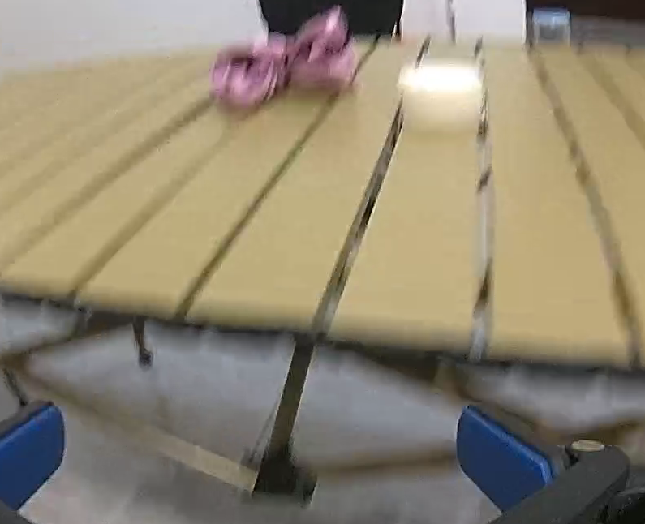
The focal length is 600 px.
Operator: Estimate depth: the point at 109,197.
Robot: approximately 0.354 m
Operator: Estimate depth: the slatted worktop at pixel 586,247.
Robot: approximately 0.259 m
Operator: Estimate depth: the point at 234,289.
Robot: approximately 0.254 m
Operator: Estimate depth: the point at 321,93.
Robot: approximately 0.507 m
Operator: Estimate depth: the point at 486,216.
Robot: approximately 0.293 m
